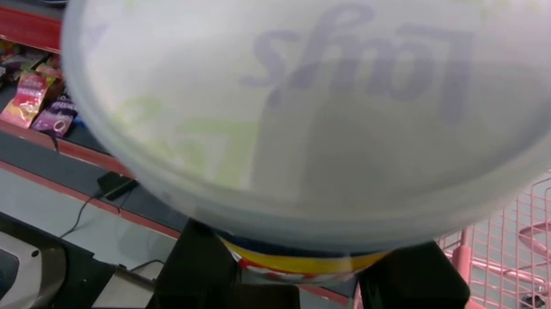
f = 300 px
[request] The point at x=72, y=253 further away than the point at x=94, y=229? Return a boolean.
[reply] false
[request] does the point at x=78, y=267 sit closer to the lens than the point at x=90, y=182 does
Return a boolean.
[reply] true
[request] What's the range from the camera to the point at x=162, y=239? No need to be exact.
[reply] 1.10 meters
